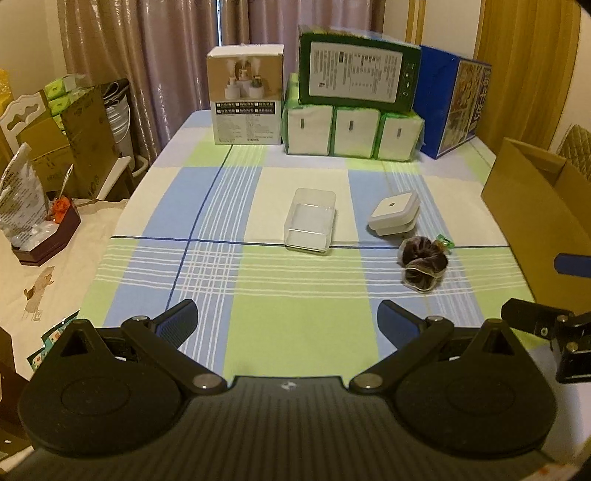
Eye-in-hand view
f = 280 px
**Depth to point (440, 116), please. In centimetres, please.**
Looks like 44.5 centimetres.

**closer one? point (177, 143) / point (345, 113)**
Point (345, 113) sits closer.

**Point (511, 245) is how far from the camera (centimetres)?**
Point (511, 245) sits about 33.5 centimetres away.

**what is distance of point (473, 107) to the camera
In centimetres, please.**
That's 50.2 centimetres.

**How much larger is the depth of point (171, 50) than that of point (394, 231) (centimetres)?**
I'd say 78.2 centimetres.

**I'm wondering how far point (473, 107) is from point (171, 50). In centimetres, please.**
Roughly 138.6 centimetres in a straight line.

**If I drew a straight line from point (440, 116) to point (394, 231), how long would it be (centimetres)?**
I'd say 30.3 centimetres.

